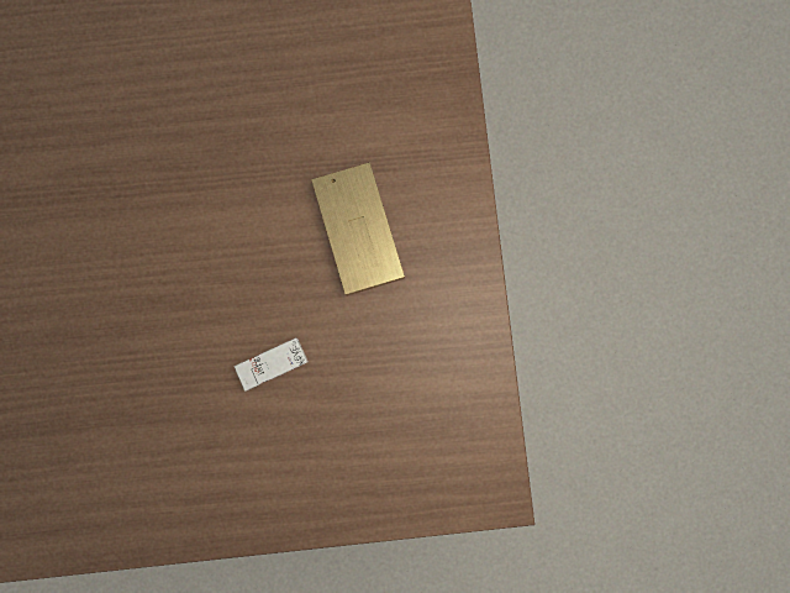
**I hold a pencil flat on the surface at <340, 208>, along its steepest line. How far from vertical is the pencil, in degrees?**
90 degrees

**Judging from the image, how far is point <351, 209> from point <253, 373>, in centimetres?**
23.8 cm

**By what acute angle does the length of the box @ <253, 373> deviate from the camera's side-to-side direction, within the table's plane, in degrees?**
25 degrees

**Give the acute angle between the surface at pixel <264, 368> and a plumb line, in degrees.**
90 degrees

